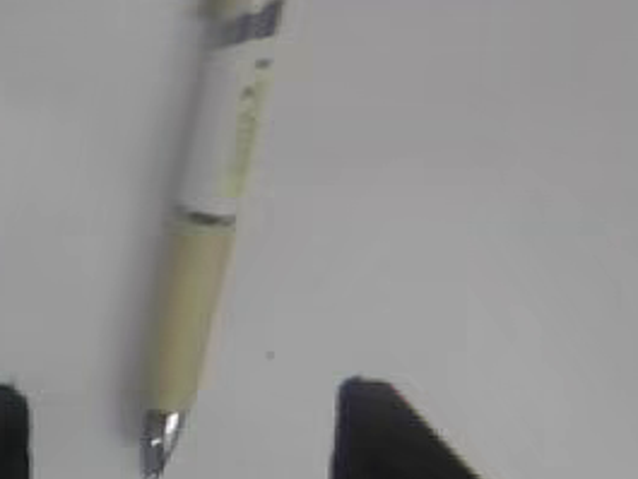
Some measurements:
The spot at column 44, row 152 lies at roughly 21 cm from the camera.
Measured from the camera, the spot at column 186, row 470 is 24 cm away.
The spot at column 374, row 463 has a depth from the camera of 10 cm.
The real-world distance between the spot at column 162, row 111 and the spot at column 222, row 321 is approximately 4 cm.
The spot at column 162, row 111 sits 22 cm from the camera.
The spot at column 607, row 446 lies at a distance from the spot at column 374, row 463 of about 17 cm.
